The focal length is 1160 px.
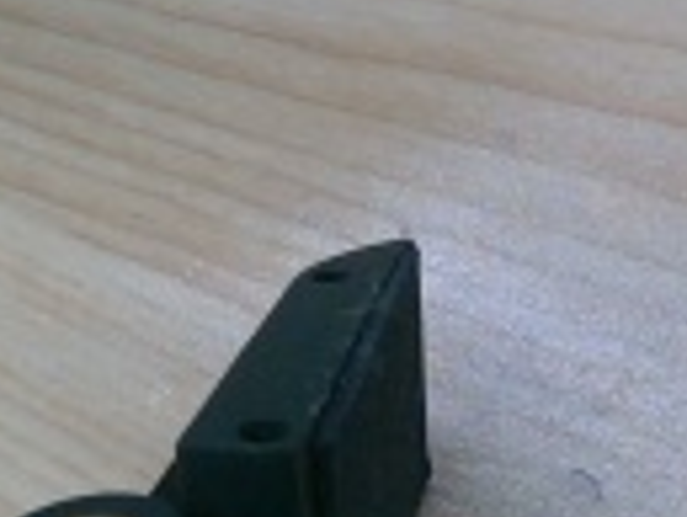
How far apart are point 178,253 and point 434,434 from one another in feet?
0.113

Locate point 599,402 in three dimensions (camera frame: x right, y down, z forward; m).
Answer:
(0.025, 0.014, 0.109)

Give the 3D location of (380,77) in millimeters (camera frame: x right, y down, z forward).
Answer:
(5, -21, 135)

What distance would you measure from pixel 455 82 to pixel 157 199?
0.035 meters

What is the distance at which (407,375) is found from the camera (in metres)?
0.090

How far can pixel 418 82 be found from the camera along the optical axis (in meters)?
0.133

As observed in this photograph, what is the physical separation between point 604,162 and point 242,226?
0.039m

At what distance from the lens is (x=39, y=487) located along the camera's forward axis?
0.381ft

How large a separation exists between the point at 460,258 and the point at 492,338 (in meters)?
0.010

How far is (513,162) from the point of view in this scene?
126 millimetres

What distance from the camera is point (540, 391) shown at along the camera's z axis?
0.364 feet

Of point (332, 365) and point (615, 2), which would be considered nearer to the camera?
point (332, 365)

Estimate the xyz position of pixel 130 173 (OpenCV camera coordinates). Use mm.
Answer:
(-22, -9, 134)

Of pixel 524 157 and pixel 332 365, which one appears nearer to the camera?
pixel 332 365

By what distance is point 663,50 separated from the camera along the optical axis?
0.130 m

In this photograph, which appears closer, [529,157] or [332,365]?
[332,365]

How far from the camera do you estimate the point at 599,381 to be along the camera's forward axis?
0.110m

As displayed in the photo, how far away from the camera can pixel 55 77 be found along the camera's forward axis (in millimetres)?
143

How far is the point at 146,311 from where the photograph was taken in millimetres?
124
